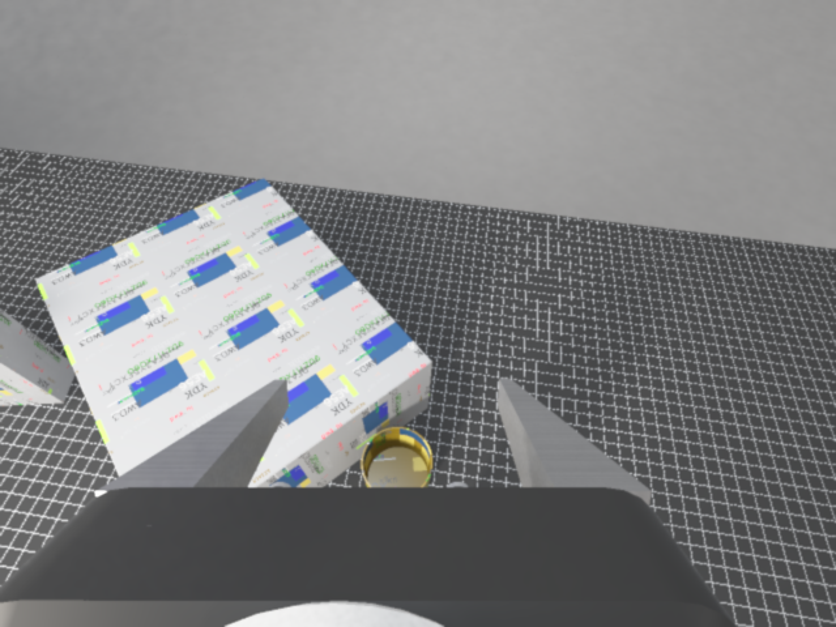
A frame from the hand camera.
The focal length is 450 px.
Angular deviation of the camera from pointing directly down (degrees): 34°
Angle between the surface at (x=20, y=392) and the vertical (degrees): 0°
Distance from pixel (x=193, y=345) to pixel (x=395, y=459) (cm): 17.5 centimetres
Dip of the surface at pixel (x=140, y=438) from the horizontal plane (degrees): 0°
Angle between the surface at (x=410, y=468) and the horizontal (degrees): 0°
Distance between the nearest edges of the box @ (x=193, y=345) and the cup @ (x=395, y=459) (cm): 0.5 centimetres
